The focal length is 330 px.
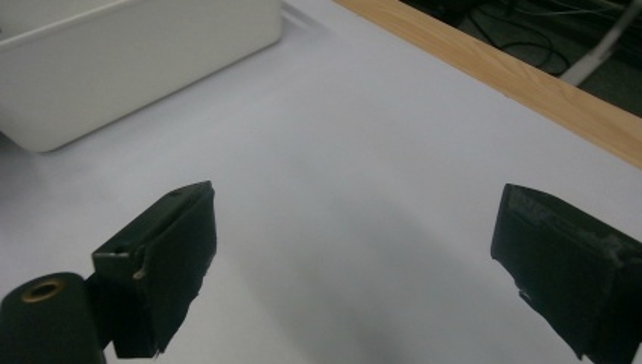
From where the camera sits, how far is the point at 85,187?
26.0cm

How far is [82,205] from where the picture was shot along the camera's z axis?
25.0 cm

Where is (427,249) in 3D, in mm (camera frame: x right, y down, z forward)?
(77, 48, 234)

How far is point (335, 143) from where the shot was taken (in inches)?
11.37

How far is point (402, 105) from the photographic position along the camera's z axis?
31.7cm

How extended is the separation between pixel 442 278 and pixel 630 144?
0.839 feet

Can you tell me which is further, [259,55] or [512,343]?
[259,55]

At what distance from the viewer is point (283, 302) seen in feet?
0.70

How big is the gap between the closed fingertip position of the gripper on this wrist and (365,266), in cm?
12.7

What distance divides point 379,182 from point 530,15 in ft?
5.79

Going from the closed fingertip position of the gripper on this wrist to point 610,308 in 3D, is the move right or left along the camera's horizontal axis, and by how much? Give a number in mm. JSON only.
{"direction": "right", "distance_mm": 44}

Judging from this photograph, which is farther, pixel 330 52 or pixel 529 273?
pixel 330 52

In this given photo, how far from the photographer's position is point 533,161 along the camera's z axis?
28.0cm

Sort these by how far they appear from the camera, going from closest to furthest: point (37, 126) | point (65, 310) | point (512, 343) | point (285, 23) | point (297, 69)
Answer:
point (65, 310) → point (512, 343) → point (37, 126) → point (297, 69) → point (285, 23)

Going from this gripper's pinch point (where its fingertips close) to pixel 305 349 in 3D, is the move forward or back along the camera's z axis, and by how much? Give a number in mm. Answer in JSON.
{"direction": "forward", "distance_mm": 85}

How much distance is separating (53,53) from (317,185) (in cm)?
20.7

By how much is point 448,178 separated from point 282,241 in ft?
0.47

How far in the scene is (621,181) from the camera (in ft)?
0.89

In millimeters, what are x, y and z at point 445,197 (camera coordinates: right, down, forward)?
(99, 13, 259)

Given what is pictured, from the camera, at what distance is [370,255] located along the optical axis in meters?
0.23

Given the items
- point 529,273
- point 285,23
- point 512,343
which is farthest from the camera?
point 285,23

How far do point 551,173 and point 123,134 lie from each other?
37.0 centimetres

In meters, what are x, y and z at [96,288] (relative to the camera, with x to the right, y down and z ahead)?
(-0.042, 0.020, 0.061)

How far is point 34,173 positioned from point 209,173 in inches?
5.62

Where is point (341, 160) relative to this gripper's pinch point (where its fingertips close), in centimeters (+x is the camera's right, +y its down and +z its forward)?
(0.9, -2.5, 16.6)

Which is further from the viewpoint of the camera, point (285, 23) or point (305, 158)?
point (285, 23)

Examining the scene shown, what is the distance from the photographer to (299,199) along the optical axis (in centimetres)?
25.6
